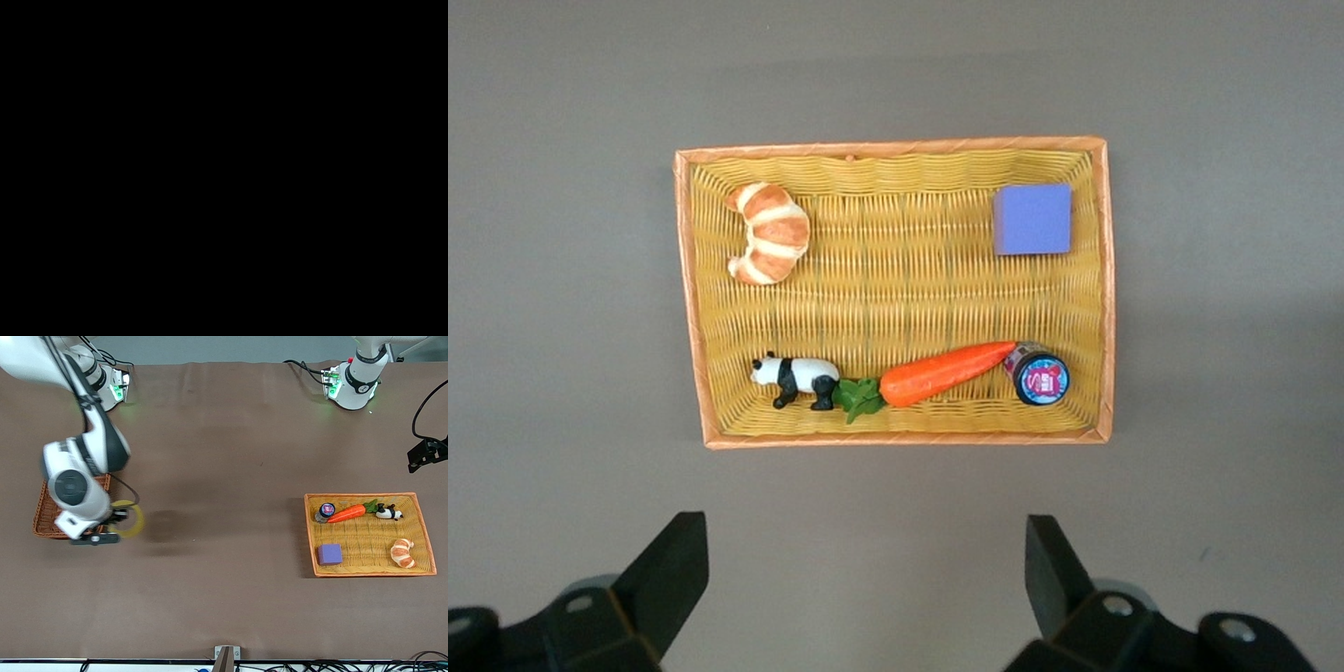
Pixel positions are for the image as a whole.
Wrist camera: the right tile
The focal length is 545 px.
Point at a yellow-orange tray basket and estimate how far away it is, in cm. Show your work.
Position in the image: (897, 285)
Opposite edges: (687, 299), (1114, 288)
Size in pixels = √((1114 − 687)² + (299 − 288)²) = 427 px
Physical size ≈ 39.5 cm
Depth = focal length × physical size / size in pixels = 545 × 39.5 / 427 = 50.4 cm
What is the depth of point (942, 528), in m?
0.596
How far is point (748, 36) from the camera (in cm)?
53.8
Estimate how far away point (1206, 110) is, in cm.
53.5
